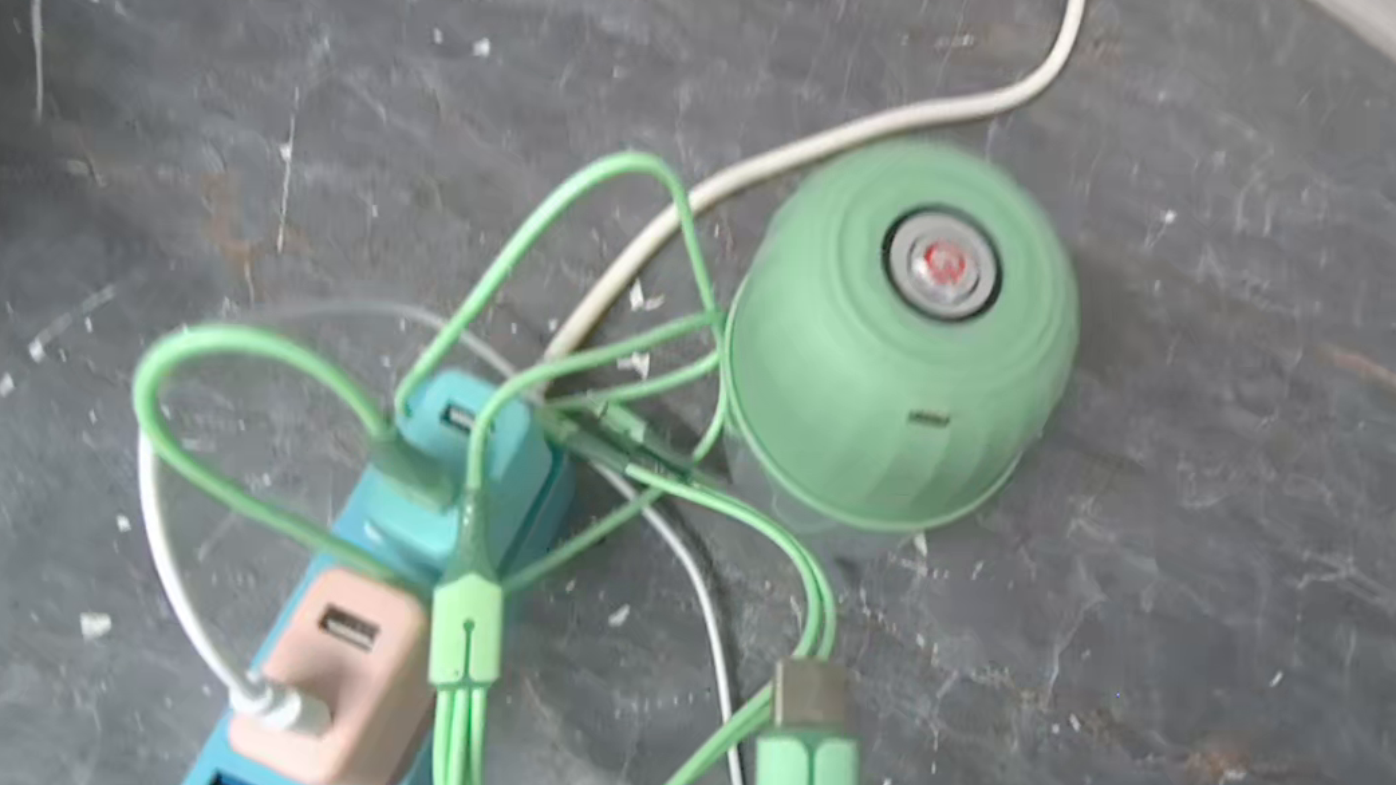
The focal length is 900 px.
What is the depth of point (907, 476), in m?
0.214
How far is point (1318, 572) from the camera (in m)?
0.329
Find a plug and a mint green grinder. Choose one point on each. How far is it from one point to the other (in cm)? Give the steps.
Plug: pixel (351, 645), depth ≈ 19.1 cm
Mint green grinder: pixel (906, 310), depth ≈ 20.1 cm
Gap in the image plane ≈ 13.6 cm
Depth gap = 20.1 - 19.1 = 1.0 cm
Distance = sqrt(gap in the image plane^2 + depth gap^2) = sqrt(13.6^2 + 1.0^2) = 13.6 cm
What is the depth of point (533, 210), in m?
0.317
